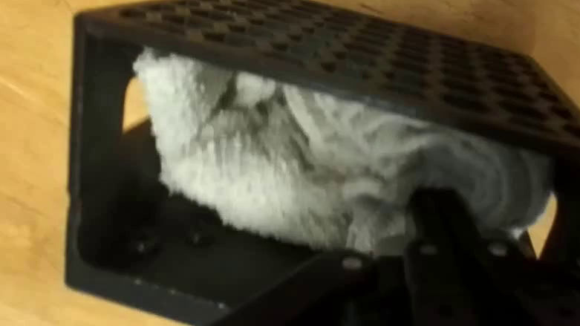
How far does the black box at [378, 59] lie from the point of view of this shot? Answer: 173 mm
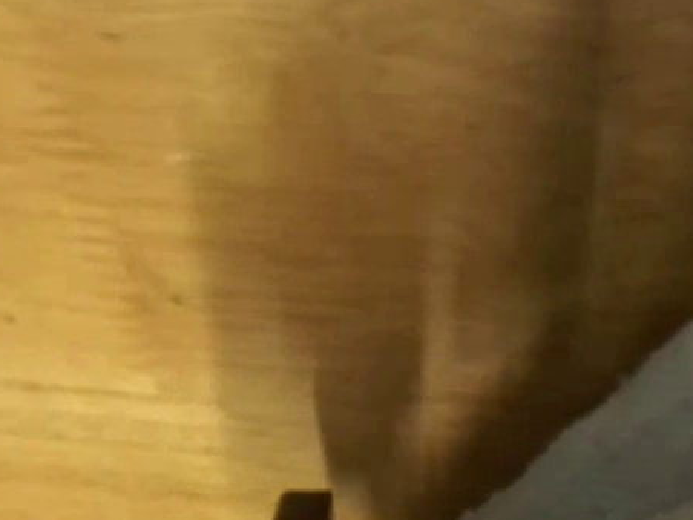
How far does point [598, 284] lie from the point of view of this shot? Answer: 141 mm
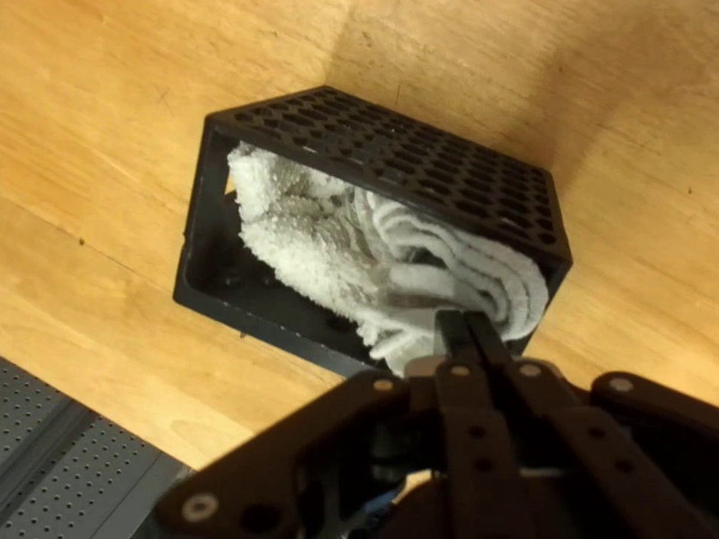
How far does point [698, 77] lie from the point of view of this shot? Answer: 261 mm
